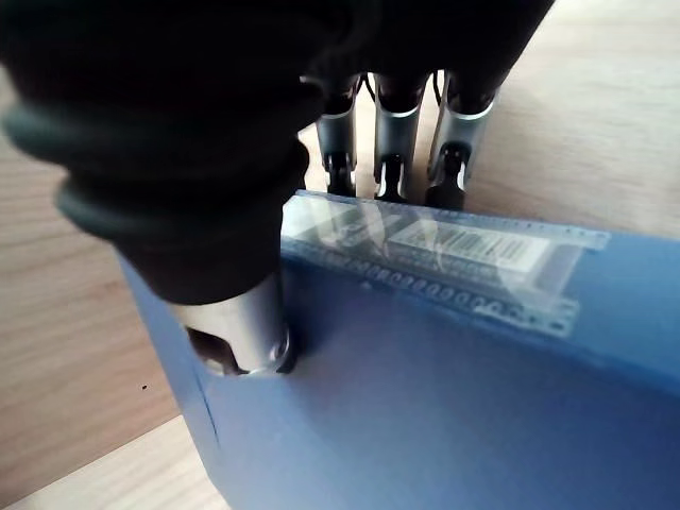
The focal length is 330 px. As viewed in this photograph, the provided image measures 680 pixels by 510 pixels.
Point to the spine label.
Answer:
(466,247)

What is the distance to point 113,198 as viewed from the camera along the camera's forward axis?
0.177ft

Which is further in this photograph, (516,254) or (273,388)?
(273,388)

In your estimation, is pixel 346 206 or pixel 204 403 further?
pixel 204 403

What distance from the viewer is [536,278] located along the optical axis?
2.84 inches

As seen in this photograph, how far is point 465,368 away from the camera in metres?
0.068

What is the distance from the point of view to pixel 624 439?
53mm

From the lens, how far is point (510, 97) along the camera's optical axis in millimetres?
171

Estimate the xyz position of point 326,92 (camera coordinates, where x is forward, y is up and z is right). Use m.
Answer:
(0.133, 0.070, 0.001)

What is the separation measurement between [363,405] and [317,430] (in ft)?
0.117

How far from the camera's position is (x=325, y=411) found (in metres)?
0.112

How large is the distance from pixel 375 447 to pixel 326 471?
41 mm

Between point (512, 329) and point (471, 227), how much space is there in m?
0.044

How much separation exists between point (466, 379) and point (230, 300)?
0.171 feet

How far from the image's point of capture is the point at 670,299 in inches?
2.43

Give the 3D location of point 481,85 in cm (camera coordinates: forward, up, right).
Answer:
(9.9, 5.5, 4.7)

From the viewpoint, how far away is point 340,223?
0.112 meters

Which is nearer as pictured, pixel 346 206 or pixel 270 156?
pixel 270 156

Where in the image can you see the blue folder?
[445,405]
